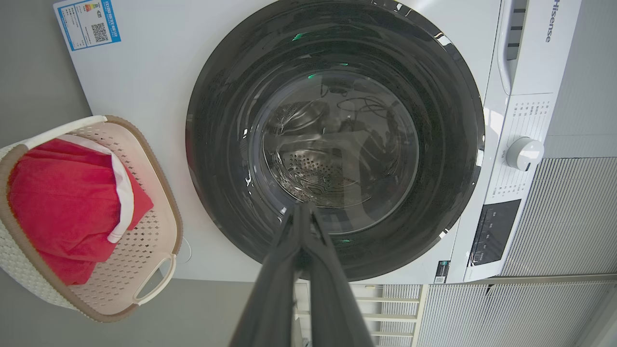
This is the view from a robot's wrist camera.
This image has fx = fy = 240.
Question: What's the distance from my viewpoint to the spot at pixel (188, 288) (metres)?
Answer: 0.652 metres.

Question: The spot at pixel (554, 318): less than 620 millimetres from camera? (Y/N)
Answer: N.

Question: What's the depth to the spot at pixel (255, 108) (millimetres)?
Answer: 353 millimetres.

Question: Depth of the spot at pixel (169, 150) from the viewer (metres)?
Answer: 0.387 metres.

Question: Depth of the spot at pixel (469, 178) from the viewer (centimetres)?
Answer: 35.0 centimetres.

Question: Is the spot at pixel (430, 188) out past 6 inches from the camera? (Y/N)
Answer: Y.

